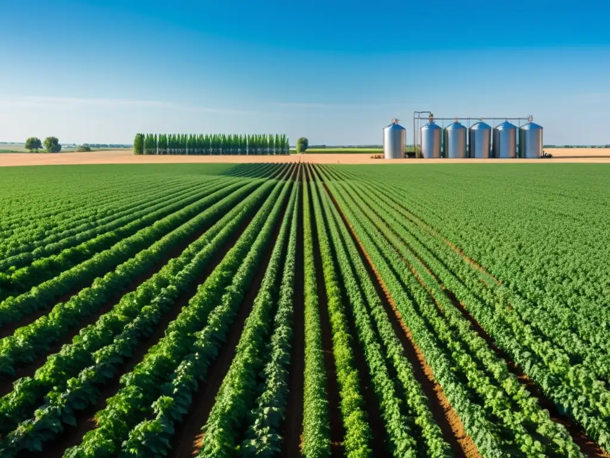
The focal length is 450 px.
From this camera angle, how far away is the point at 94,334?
10992 mm

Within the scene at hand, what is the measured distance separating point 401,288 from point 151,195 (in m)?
27.5

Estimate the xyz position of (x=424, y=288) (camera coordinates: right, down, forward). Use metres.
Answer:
(4.16, 2.06, 15.54)

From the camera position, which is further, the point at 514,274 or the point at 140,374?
the point at 514,274

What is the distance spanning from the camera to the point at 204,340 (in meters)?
11.1

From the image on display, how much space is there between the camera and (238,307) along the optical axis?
47.0ft

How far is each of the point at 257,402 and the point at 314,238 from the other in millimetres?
15346

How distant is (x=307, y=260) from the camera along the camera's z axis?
1883cm

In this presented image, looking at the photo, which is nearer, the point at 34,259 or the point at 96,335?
the point at 96,335

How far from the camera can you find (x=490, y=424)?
8047 millimetres

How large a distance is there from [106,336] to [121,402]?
11.1 ft

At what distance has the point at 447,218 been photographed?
86.2 feet

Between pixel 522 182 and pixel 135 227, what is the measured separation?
40836 mm

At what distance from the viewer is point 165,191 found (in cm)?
4022

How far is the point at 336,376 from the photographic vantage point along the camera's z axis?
10.2m

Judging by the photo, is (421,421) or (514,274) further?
(514,274)

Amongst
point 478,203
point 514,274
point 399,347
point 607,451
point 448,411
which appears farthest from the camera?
point 478,203

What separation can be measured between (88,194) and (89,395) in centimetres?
3142

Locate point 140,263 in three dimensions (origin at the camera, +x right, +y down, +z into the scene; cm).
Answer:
(-658, 137, 1783)

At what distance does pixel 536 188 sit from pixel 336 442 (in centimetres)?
4048

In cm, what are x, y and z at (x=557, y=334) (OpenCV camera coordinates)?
(626, 262, 1107)

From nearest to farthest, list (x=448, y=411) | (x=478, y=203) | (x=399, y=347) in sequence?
(x=448, y=411) → (x=399, y=347) → (x=478, y=203)

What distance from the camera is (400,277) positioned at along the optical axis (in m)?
16.7
